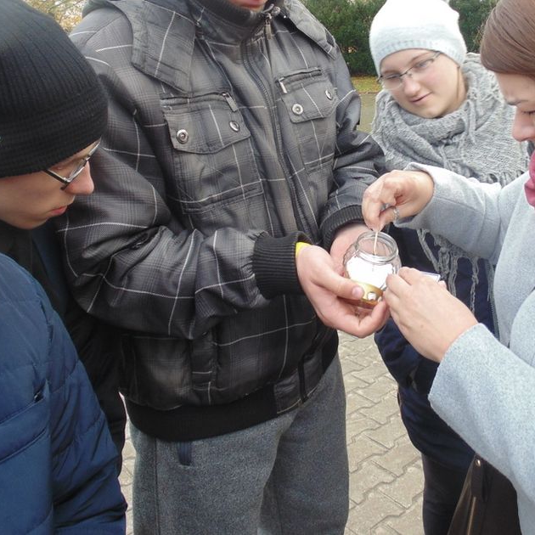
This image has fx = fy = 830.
Q1. How far does the gray knit scarf at pixel (455,147) lie from the point of view of this shot? [m]
A1. 1.73

Q2. Can you tell how far the spot at pixel (138,88) is from the camera? [m]
A2. 1.21

Q3. depth of the glass candle jar at pixel (372,265)
[m]
A3. 1.25

Q4. Give the 3D distance separating the gray knit scarf at pixel (455,147) and the glass candle jar at pixel (372,265). [m]
A4. 0.56

Q5. From this vantage point, how far off is the white knit hat at pixel (417,23)? [m]
A5. 1.77

